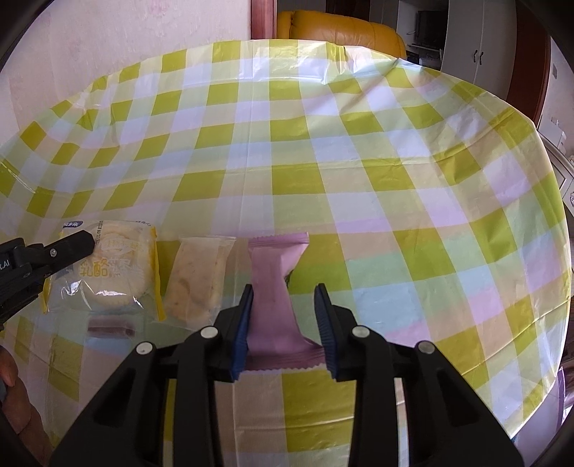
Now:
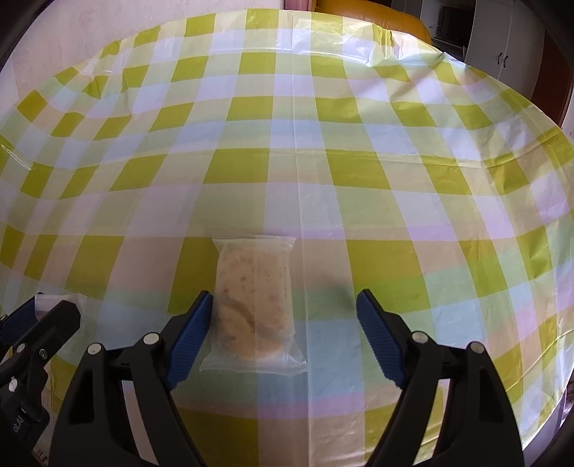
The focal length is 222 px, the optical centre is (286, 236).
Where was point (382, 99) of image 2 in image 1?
[332, 113]
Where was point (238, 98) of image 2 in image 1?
[205, 127]
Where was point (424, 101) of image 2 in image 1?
[374, 108]
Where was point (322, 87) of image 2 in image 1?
[277, 109]
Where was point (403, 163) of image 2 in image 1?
[342, 169]
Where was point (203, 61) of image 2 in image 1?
[177, 95]
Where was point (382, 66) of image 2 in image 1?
[336, 82]
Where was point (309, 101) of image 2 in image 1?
[264, 125]
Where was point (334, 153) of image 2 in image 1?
[279, 168]
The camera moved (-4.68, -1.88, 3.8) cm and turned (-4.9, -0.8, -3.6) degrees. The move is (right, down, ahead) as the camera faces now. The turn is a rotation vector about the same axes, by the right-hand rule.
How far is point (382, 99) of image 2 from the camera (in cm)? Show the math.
In image 1: (332, 113)
Lens distortion: too large to triangulate
Estimated depth ≈ 25.0 cm
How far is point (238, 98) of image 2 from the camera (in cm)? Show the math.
In image 1: (205, 127)
Lens distortion: too large to triangulate
Estimated depth ≈ 25.0 cm
